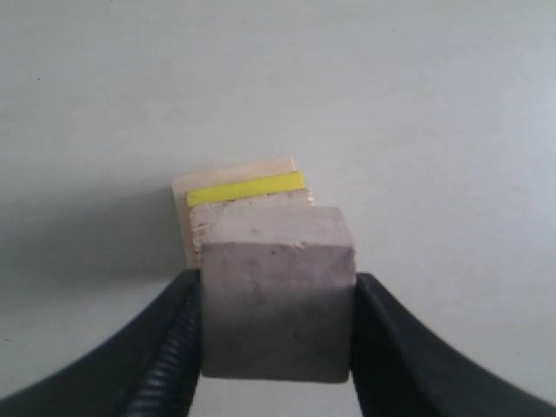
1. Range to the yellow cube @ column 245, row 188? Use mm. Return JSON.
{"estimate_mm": 220}
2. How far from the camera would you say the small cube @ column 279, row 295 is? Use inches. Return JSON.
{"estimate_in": 4}
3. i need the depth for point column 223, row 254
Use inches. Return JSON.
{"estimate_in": 4}
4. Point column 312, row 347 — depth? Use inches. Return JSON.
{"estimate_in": 3}
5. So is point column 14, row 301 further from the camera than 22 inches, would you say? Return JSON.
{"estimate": false}
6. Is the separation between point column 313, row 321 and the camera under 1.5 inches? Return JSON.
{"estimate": false}
